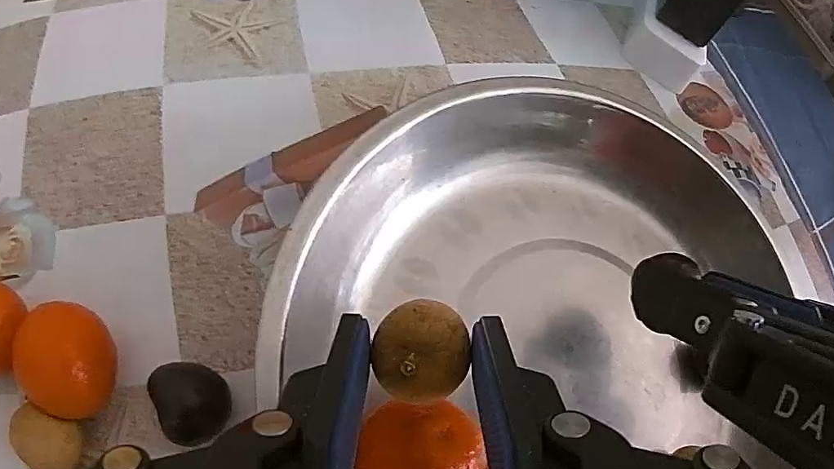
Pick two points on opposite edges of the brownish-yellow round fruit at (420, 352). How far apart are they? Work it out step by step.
Actual size ≈ 2.6 cm
Opposite edges: (420, 299), (420, 403)
Size in the image = 403 - 299 = 104 px
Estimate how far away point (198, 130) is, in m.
0.19
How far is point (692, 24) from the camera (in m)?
0.25
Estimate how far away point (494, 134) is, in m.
0.20
